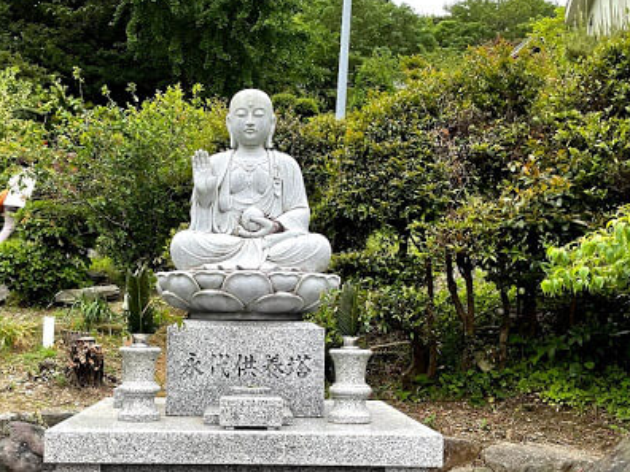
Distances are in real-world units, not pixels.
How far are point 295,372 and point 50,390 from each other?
394 centimetres

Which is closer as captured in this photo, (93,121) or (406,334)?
(406,334)

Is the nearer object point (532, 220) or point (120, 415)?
point (120, 415)

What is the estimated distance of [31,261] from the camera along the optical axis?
1128 centimetres

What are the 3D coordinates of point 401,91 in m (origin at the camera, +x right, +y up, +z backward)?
(0.91, 1.52, -8.85)

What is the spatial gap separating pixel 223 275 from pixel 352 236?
4.34 metres

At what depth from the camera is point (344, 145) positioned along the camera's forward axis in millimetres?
8693

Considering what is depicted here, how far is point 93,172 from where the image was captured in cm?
1060

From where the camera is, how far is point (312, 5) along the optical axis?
23.4 metres

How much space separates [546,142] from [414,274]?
1728 millimetres

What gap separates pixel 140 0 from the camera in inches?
811

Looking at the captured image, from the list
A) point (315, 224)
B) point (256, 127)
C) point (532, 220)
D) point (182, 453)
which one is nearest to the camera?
point (182, 453)

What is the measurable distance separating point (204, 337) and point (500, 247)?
4.03 meters

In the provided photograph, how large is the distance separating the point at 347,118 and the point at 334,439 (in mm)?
6013

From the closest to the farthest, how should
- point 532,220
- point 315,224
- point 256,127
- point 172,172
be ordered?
point 256,127, point 532,220, point 315,224, point 172,172

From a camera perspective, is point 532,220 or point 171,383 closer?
point 171,383

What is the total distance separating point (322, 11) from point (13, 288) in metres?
16.4

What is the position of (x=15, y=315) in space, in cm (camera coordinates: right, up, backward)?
(-411, -109, -1079)

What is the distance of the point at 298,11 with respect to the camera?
22.8m

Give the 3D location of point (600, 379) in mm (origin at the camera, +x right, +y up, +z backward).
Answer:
(2775, -1406, -7935)

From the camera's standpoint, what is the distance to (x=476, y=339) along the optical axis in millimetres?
8757

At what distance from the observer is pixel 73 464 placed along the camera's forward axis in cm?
370

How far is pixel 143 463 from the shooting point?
3.72 m
